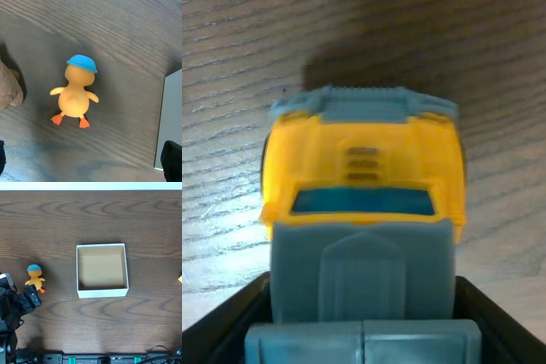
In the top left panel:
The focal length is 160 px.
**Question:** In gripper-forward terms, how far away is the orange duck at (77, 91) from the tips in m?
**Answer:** 0.160

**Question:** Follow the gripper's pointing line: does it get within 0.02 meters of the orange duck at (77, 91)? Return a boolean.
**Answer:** false

